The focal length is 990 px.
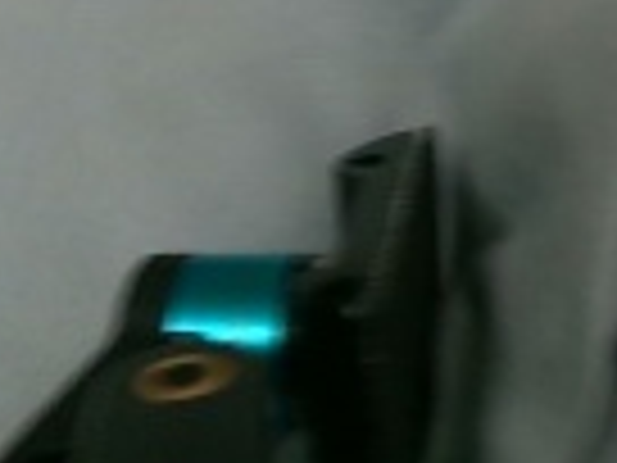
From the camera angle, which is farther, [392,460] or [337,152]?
[337,152]

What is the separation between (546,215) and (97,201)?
62mm

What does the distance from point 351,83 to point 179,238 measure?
2.9cm

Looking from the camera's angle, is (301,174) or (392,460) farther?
(301,174)

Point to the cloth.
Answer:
(20, 124)

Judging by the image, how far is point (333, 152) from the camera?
125 mm

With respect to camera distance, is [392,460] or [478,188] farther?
[478,188]

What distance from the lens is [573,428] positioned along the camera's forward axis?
0.305 ft

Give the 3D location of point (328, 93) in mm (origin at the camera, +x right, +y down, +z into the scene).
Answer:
(3, -18, 129)

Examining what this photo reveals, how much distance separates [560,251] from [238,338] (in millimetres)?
35

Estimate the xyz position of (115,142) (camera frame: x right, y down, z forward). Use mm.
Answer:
(-24, -12, 138)

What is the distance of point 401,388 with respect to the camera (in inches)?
3.24

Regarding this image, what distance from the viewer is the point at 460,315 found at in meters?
0.105

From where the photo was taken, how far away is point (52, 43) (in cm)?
14.9

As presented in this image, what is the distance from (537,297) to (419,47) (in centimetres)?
4.3

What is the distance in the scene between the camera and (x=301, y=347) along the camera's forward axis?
78 mm

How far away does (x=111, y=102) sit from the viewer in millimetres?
141

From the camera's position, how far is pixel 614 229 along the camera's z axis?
0.307ft
